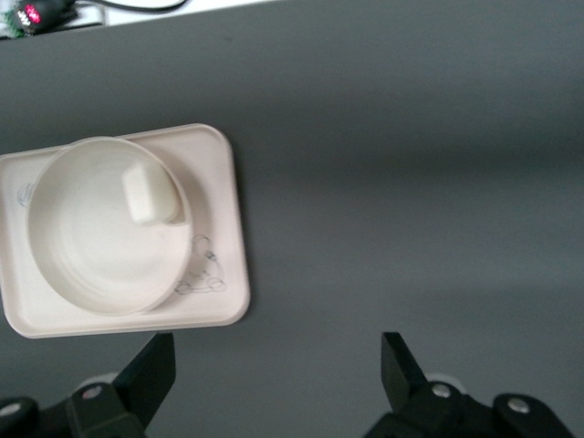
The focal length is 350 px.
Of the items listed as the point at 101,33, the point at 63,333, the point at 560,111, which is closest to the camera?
the point at 560,111

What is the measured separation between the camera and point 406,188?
370 mm

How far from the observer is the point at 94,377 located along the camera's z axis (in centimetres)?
43.7

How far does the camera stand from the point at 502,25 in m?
0.348

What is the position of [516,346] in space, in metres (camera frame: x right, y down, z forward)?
(0.232, 0.132, 0.365)

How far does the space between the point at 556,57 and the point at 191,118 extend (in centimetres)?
38.0

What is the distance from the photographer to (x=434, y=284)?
372mm

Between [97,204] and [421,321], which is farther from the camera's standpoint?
[97,204]

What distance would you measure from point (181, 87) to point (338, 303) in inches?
11.80

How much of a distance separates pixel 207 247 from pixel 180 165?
9.9 centimetres

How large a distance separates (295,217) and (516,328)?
0.259 meters

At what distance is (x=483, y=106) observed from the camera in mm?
355

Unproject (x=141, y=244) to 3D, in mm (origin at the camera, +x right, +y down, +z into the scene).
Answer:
(-180, 28, 416)

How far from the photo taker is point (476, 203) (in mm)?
361

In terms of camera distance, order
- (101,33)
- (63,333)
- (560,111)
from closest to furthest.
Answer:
(560,111) < (101,33) < (63,333)

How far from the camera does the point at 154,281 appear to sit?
416mm

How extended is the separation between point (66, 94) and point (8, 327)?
0.305 meters

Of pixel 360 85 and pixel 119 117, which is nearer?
pixel 360 85

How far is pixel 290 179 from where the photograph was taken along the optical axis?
0.386 m

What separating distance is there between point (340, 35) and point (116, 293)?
1.282 feet

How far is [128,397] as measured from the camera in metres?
0.114

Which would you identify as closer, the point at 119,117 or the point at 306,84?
the point at 306,84

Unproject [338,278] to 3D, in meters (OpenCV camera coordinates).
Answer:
(0.048, 0.064, 0.386)
